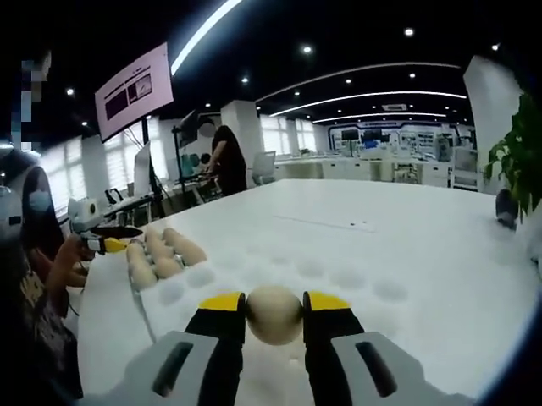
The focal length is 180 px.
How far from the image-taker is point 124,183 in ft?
10.11

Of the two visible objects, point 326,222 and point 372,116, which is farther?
point 372,116

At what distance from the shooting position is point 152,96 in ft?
1.85

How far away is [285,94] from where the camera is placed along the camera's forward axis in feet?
13.99

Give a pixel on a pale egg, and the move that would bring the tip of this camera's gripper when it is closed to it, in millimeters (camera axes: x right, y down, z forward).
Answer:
(273,313), offset (-11, 7, -34)

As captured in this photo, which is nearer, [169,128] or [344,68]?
[344,68]

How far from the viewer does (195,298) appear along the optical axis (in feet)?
0.61

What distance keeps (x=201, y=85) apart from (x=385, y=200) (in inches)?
160.33

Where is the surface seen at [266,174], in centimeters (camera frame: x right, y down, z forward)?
(-10.2, -48.3, 248.2)

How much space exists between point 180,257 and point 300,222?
0.30m

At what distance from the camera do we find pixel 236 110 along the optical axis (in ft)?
12.92

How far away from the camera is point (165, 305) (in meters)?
0.17

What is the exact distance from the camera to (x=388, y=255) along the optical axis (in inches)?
10.03

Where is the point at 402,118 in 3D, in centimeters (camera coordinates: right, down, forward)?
(424.6, -297.3, 418.2)

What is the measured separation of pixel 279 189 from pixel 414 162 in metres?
2.30

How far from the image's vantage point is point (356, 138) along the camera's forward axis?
498.9 cm

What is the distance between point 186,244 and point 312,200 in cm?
46.5

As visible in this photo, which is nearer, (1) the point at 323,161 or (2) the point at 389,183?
(2) the point at 389,183
